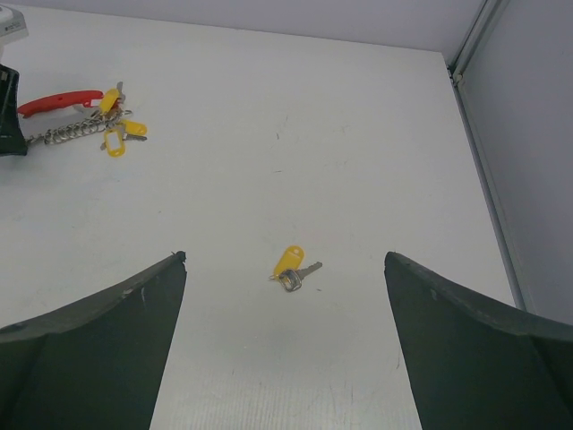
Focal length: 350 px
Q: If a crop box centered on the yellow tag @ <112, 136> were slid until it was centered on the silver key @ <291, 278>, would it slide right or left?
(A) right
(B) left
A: A
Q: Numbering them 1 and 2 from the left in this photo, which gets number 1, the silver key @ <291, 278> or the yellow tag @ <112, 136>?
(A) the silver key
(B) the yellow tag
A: B
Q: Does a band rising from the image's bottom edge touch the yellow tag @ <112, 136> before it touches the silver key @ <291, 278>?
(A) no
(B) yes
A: A
